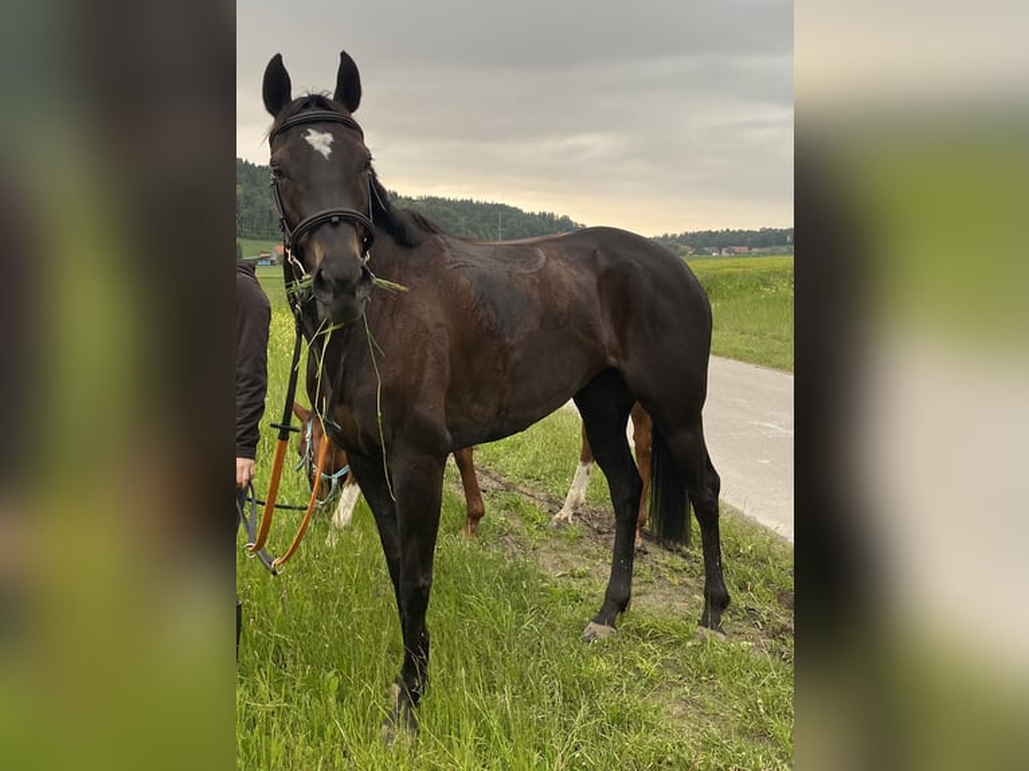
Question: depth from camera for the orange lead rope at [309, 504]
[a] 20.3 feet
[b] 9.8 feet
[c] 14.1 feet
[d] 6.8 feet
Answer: [b] 9.8 feet

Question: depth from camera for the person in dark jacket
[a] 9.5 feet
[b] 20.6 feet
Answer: [a] 9.5 feet

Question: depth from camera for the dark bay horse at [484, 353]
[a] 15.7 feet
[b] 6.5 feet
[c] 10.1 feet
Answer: [c] 10.1 feet

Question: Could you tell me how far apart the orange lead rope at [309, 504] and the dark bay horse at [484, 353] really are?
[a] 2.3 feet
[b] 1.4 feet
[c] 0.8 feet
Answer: [a] 2.3 feet

